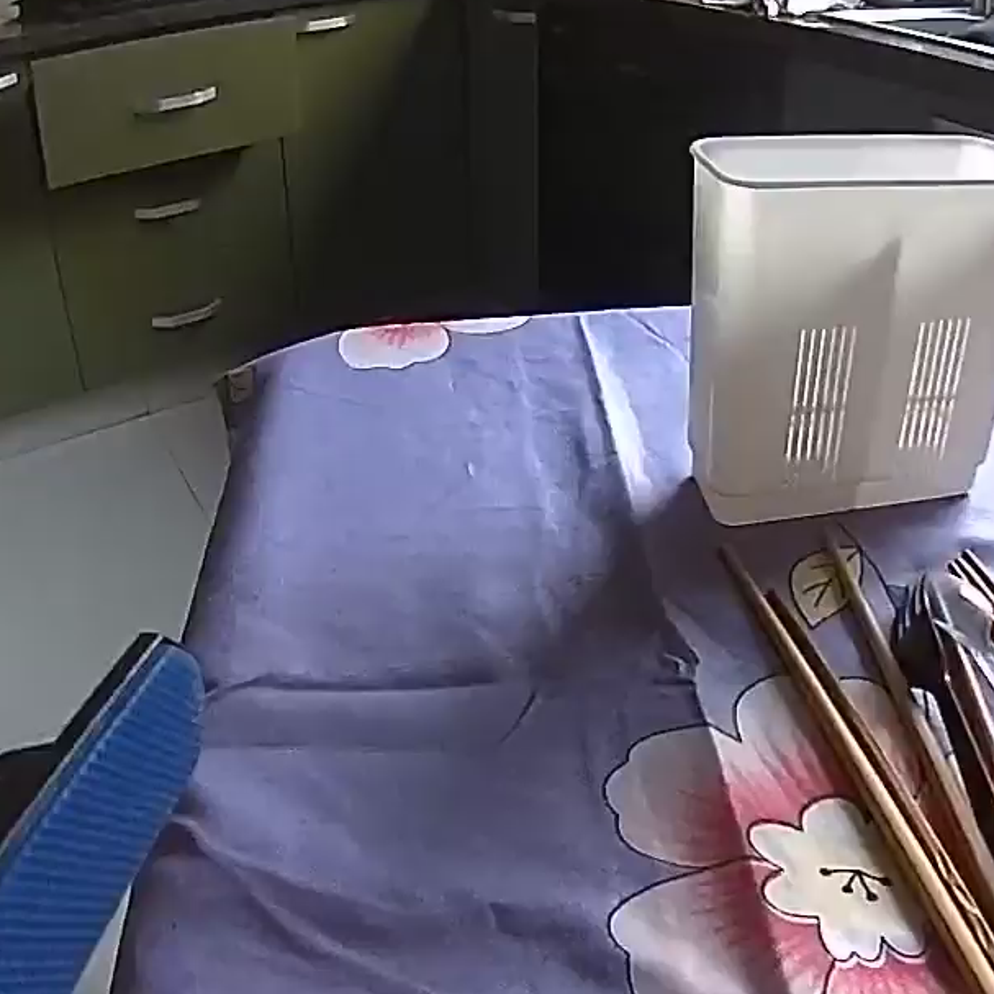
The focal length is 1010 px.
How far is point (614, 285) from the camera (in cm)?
179.0
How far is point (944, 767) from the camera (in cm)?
30.7
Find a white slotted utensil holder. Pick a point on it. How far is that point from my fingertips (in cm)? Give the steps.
Where the fingertips would meet: at (613, 630), depth ≈ 13.1 cm
White slotted utensil holder: at (863, 328), depth ≈ 39.7 cm
Ahead = object depth - fingertip depth = 39.7 - 13.1 = 26.6 cm
Right of the fingertips ≈ 10.0 cm
Down from the fingertips ≈ -5.0 cm
Total distance = √(ahead² + right² + down²) = √(26.6² + 10.0² + (-5.0)²) = 28.9 cm
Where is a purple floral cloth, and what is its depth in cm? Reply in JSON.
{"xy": [462, 934], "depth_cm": 25.6}
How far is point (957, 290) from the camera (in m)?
0.396
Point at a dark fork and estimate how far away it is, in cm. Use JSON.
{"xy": [929, 631], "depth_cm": 35.5}
